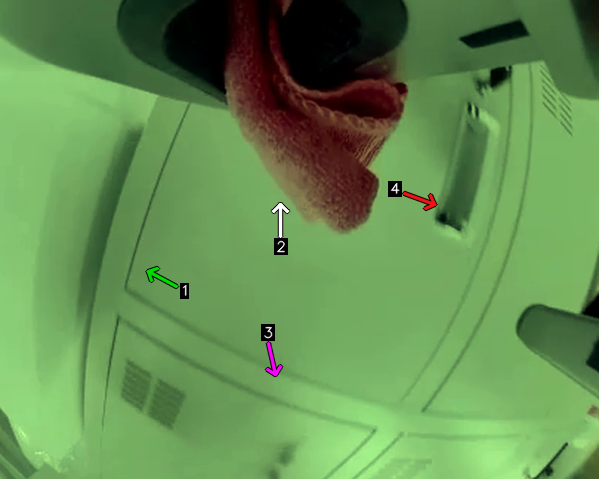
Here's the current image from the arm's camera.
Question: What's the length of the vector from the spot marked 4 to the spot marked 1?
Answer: 22.3 cm

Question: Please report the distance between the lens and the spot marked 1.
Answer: 15.0 cm

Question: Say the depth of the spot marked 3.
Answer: 17.0 cm

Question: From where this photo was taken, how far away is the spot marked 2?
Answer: 15.0 cm

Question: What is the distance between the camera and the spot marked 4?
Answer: 15.9 cm

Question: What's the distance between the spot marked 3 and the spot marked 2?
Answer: 13.6 cm

